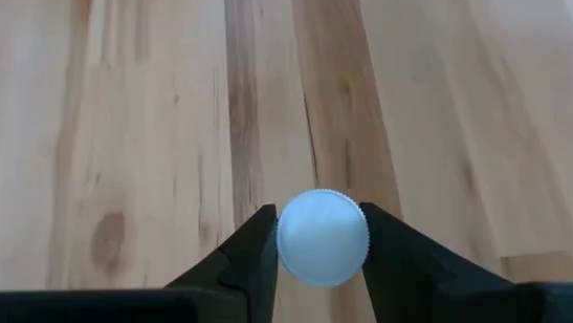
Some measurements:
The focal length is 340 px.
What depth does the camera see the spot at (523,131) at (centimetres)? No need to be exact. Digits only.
19
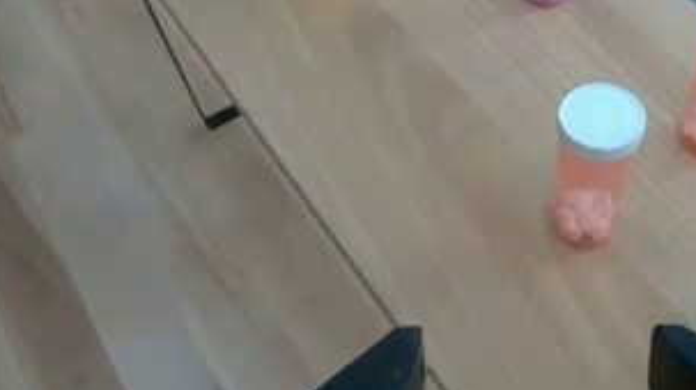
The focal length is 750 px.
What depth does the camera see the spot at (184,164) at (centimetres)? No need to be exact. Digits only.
51
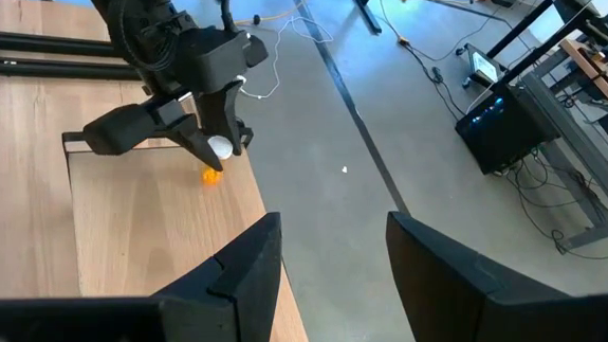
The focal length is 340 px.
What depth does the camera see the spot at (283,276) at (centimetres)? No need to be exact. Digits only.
39
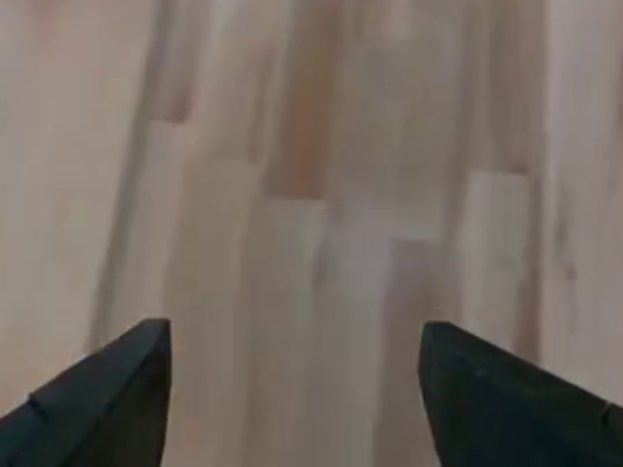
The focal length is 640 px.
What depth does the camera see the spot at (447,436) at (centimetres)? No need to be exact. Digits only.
10
